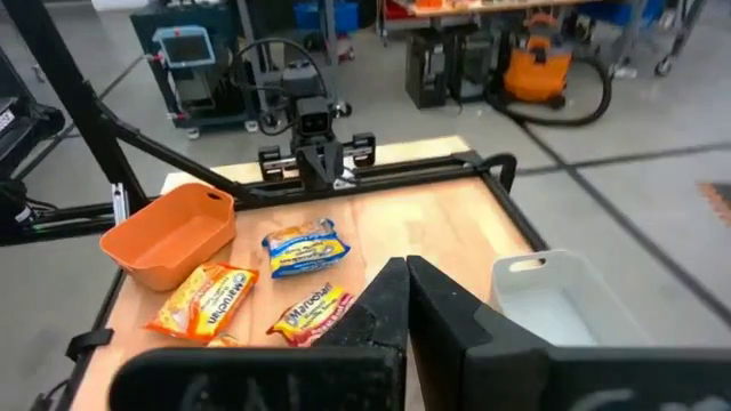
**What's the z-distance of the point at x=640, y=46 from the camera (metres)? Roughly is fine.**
3.45 metres

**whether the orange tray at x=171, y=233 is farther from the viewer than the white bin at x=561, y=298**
Yep

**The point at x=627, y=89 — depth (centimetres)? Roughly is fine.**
308 centimetres

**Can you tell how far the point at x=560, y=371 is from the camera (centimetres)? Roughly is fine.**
3 centimetres

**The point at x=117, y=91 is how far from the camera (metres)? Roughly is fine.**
3.38 metres

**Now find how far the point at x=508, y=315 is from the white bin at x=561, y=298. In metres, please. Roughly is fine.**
0.09 metres

